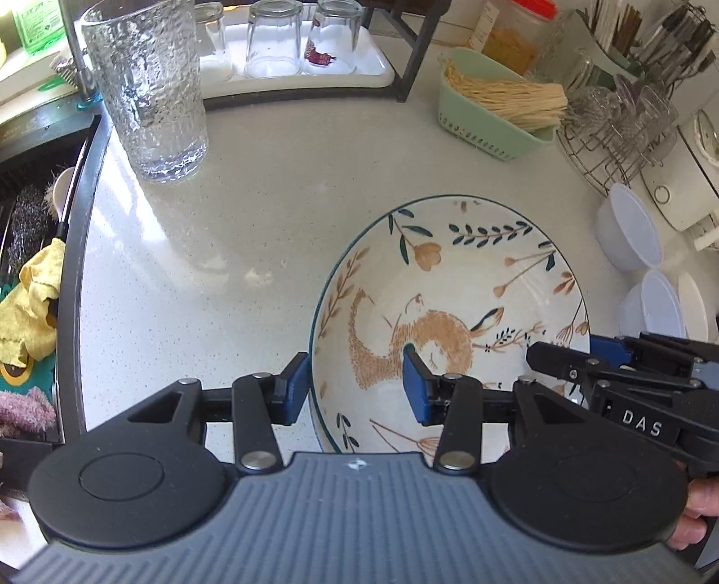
(1) Depth estimate for the surface at (582,237), please.
Solution: 0.321 m.
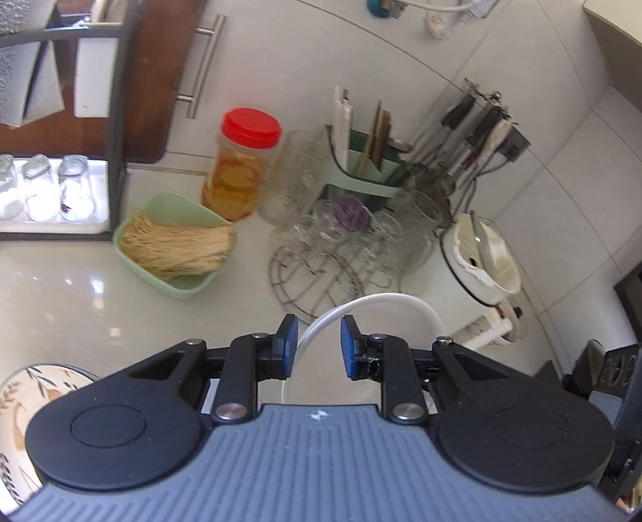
(2) Depth estimate for the surface at (387,173), please.
Solution: 0.555 m.
